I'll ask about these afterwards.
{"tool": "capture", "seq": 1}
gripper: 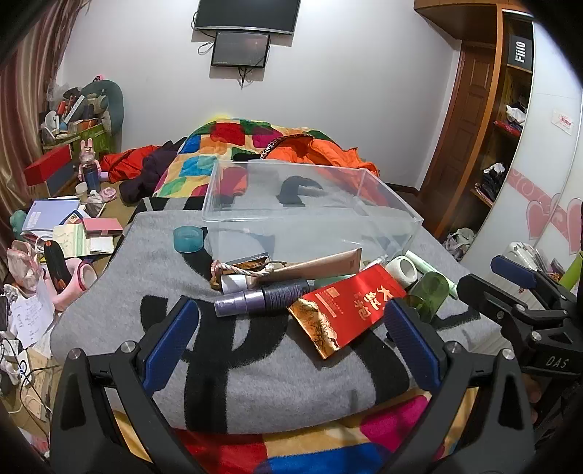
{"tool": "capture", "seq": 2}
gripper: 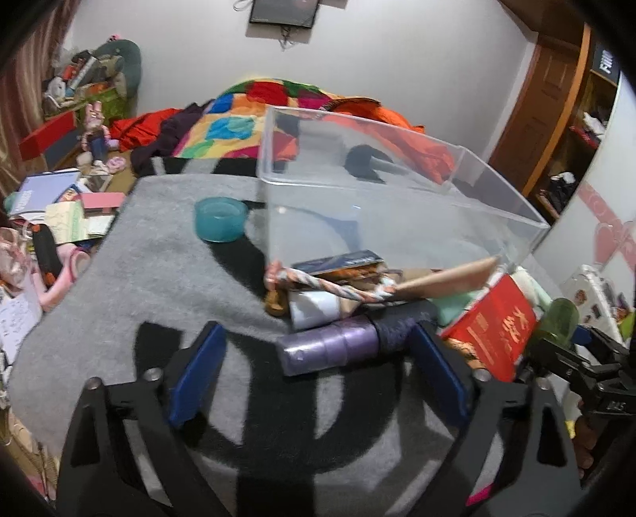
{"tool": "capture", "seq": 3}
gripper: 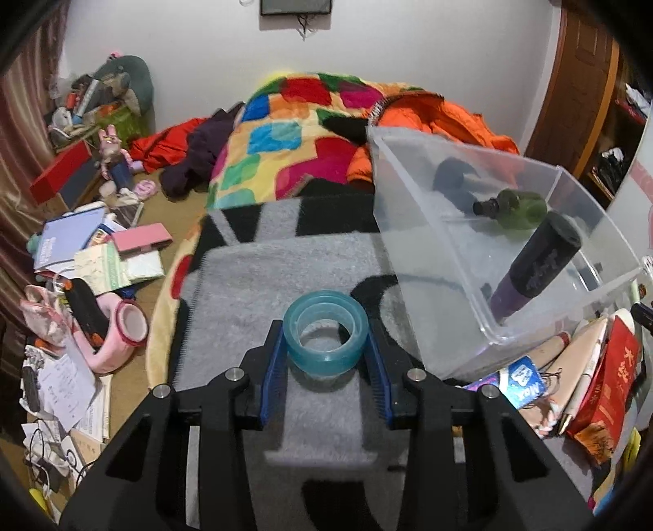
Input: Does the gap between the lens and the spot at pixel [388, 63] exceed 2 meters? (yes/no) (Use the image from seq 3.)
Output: no
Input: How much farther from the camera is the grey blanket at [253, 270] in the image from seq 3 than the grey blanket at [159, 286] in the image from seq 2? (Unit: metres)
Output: 0.04 meters
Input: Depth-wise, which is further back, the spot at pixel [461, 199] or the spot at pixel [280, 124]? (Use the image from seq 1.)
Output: the spot at pixel [280, 124]
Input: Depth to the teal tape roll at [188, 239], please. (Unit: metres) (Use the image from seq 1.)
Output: roughly 0.25 meters
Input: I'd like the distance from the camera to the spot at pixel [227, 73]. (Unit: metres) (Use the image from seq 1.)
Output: roughly 1.33 meters
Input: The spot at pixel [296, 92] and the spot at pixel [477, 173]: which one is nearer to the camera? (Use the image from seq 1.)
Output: the spot at pixel [477, 173]
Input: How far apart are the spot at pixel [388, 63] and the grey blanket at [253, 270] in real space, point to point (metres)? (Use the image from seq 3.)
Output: roughly 1.74 meters
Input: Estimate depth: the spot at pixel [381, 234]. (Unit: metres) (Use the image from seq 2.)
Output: roughly 0.14 meters
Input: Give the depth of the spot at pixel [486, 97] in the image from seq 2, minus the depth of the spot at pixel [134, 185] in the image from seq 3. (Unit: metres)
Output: 0.72 meters
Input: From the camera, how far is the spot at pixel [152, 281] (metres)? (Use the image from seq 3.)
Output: roughly 0.48 meters
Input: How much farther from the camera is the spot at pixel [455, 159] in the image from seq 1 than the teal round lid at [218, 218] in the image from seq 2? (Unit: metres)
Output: 1.55 meters
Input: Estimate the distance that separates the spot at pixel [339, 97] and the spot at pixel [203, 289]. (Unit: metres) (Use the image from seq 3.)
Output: roughly 0.73 meters
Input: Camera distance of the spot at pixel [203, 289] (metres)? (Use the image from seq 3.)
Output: roughly 0.16 meters
